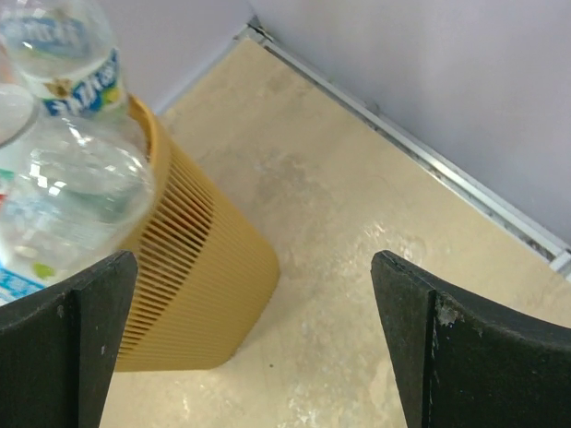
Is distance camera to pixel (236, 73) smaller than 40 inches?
yes
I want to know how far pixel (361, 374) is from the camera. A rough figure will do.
18 inches
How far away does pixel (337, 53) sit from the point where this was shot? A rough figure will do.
25 inches
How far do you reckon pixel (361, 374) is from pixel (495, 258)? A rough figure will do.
8 inches
